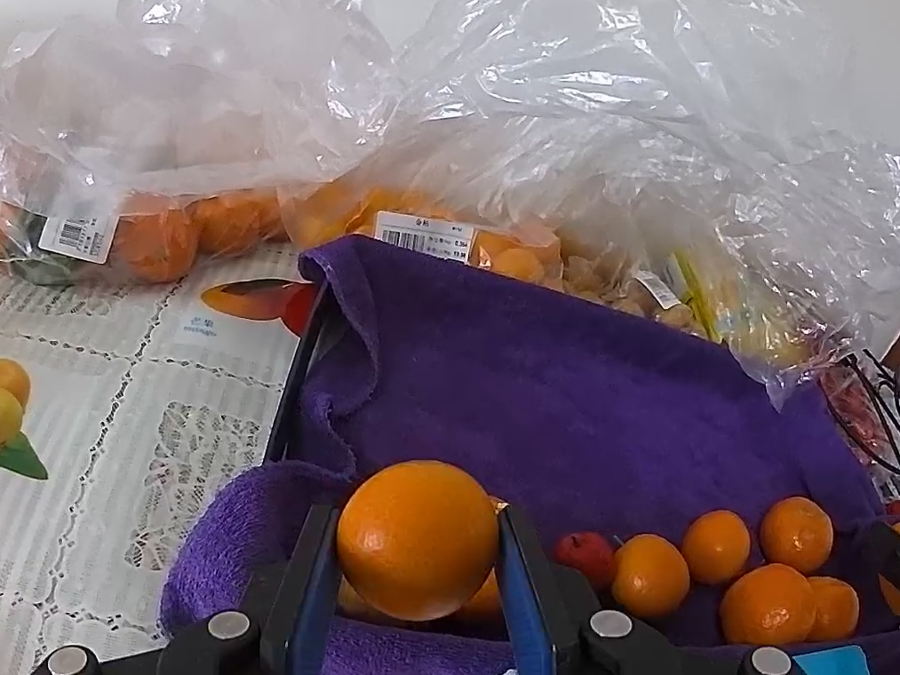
Operator: How wide is the large orange at 418,541, so I know how far to open the claw? No need to be exact.
Robot: I'd estimate 32 mm.
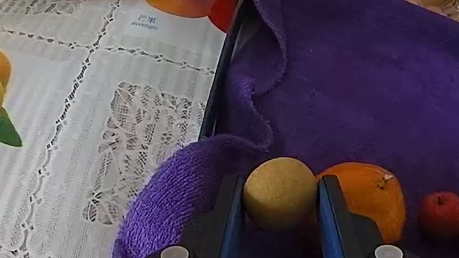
Operator: How wide is the small greenish-brown fruit at 280,188, so I know how far to open the claw? No need to be exact.
Robot: I'd estimate 22 mm.
